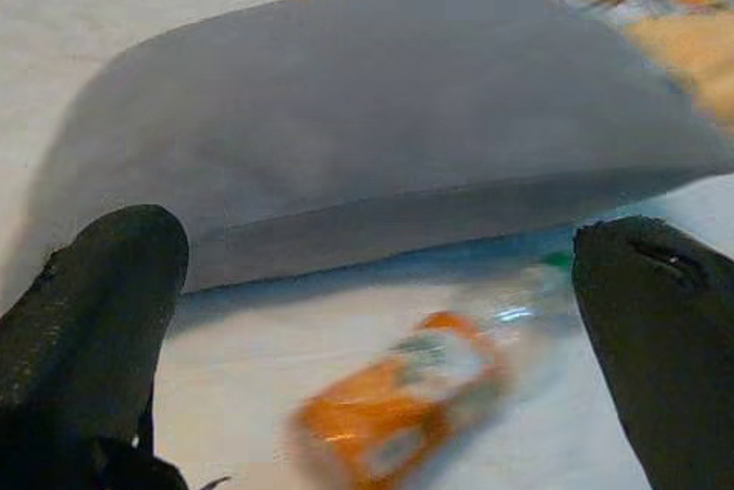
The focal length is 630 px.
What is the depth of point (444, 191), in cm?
33.3
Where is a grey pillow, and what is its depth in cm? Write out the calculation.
Location: (338, 129)
Edges: (35, 186), (658, 67)
Size in pixels = sqrt((658 - 35)^2 + (186 - 67)^2) = 634 px
True size ≈ 35.7 cm
Distance = focal length * true size / size in pixels = 630 * 35.7 / 634 = 35.5 cm
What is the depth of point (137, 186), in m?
0.319
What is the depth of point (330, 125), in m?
0.329
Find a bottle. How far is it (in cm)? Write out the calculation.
Location: (481, 352)
Edges: (414, 328), (483, 419)
Size in pixels = sqrt((483 - 414)^2 + (419 - 328)^2) = 114 px
True size ≈ 5.0 cm
Distance = focal length * true size / size in pixels = 630 * 5.0 / 114 = 27.6 cm
